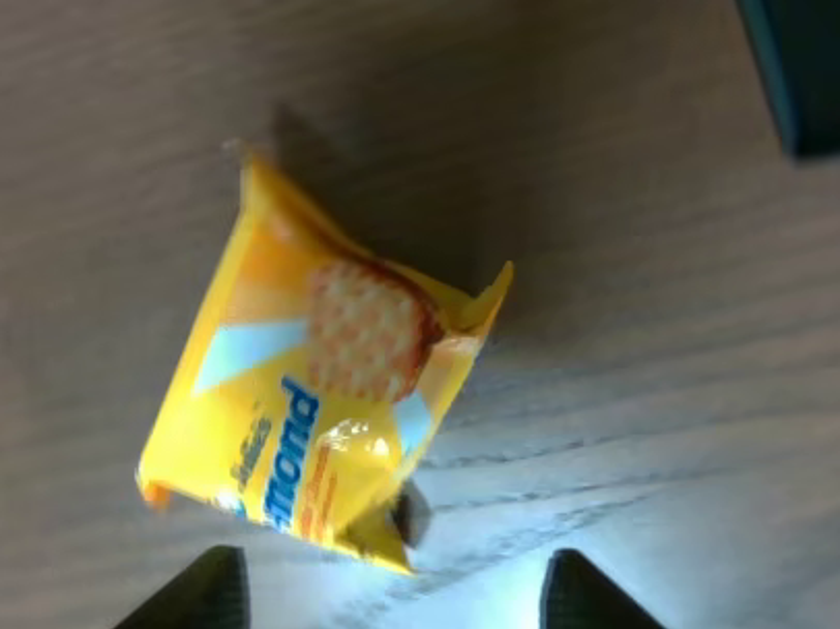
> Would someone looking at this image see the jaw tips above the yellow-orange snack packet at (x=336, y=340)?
no
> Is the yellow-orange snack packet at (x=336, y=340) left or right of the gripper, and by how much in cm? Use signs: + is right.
-0.8
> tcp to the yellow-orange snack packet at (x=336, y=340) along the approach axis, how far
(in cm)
3.5
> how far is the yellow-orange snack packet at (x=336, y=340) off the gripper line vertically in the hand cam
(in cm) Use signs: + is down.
-2.1
